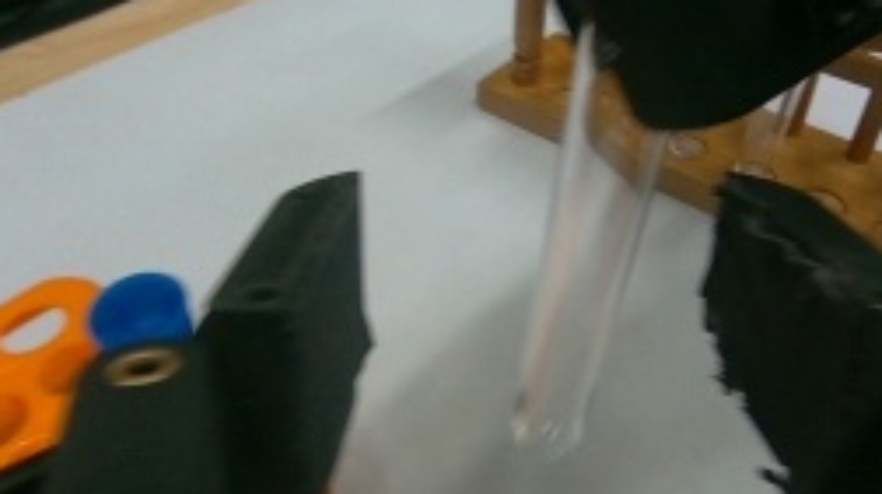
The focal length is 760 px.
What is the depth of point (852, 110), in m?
0.374
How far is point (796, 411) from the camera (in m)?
0.080
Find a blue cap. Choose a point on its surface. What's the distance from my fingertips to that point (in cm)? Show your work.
Where the fingertips would meet: pixel (534, 258), depth ≈ 11.4 cm
Blue cap: pixel (138, 313), depth ≈ 12.5 cm
Ahead = object depth - fingertip depth = 12.5 - 11.4 = 1.1 cm
Right of the fingertips ≈ -6.4 cm
Down from the fingertips ≈ 1.0 cm
Distance = √(ahead² + right² + down²) = √(1.1² + (-6.4)² + 1.0²) = 6.6 cm
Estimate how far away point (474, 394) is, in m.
0.253
